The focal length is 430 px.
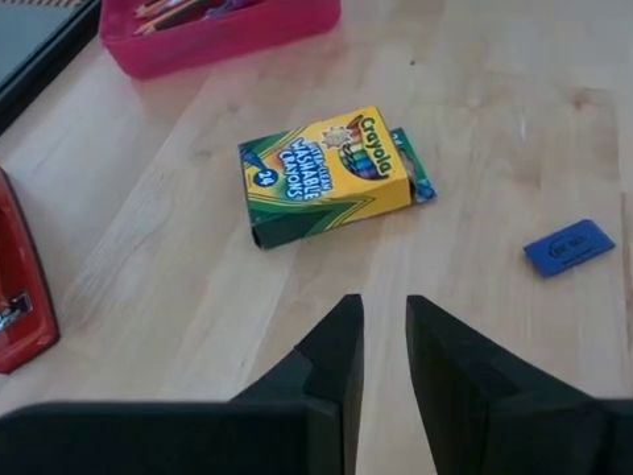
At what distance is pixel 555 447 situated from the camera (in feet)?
0.135

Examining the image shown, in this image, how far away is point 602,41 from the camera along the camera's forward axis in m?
0.322

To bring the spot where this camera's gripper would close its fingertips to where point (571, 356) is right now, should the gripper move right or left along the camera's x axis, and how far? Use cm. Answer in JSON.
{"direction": "right", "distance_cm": 11.0}

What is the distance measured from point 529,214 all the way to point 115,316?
25.9 cm

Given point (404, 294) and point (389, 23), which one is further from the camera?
point (389, 23)

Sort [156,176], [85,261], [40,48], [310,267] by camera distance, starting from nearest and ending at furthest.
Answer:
[310,267] < [85,261] < [156,176] < [40,48]

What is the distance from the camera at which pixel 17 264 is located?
0.923ft

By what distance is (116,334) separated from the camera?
0.847 ft

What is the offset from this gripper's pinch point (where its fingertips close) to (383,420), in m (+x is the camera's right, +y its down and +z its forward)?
(0.015, 0.069, 0.096)

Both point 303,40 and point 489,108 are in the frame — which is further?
point 303,40

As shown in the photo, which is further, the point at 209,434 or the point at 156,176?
the point at 156,176

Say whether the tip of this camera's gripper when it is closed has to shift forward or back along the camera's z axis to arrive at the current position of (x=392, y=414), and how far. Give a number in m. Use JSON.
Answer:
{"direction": "forward", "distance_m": 0.097}

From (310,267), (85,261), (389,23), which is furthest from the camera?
(389,23)

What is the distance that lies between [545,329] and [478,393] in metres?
0.183

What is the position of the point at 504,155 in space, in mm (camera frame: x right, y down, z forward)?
(127, -55, 279)

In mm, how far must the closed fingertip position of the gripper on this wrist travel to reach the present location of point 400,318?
128

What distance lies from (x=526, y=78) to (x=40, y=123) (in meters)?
0.407

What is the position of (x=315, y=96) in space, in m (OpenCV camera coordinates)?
(0.000, -0.113, 0.344)

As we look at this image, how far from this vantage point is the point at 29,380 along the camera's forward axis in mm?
252

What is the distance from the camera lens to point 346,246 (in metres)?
0.263

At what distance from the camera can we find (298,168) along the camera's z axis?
26.9 cm

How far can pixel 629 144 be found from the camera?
0.265 m

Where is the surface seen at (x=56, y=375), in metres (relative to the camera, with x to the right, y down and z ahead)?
(-0.148, 0.078, 0.251)

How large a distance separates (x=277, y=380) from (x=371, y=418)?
160mm

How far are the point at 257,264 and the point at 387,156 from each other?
103mm

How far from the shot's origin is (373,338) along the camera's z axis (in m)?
0.228

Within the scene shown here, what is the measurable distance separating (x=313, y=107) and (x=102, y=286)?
198 mm
